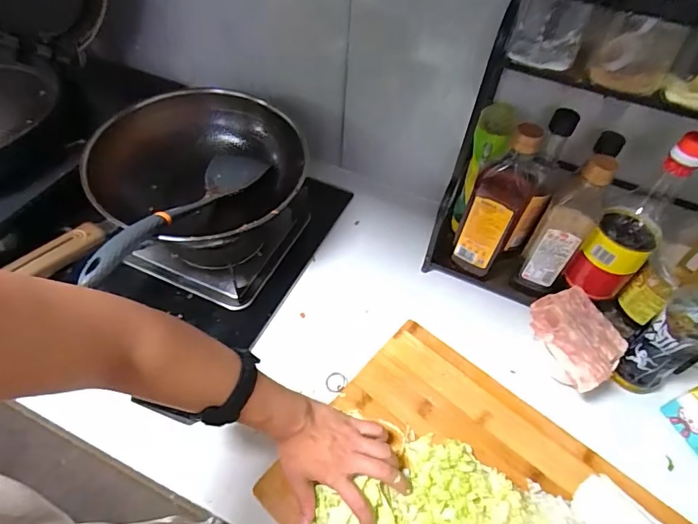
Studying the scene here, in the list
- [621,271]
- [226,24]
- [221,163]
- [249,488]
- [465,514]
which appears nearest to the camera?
[465,514]

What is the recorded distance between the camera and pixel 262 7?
0.809 m

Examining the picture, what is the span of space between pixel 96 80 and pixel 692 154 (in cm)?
92.4

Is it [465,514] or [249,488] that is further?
[249,488]

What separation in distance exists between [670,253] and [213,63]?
901 millimetres

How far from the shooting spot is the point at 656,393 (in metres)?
0.618

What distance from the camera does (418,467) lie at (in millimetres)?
515

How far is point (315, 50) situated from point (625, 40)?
2.081 feet

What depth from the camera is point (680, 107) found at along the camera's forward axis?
1.464ft

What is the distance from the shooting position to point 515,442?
0.550 m

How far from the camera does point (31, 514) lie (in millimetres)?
304

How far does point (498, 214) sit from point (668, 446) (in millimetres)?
366

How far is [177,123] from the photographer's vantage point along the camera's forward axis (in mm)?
720

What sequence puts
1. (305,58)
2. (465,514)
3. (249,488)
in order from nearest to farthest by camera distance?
(465,514)
(249,488)
(305,58)

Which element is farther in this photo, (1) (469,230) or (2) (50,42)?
(2) (50,42)

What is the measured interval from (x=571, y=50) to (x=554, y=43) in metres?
0.019

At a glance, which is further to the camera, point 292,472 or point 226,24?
point 226,24

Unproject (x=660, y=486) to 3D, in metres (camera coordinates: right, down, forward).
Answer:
(0.384, 0.277, 0.554)

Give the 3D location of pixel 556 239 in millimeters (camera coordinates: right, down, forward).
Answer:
(278, -30, 603)

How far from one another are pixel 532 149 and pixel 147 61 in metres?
0.838

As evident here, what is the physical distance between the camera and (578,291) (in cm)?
63.3

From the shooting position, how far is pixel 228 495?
513 mm

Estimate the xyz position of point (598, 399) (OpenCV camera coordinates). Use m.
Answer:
(0.342, 0.188, 0.615)
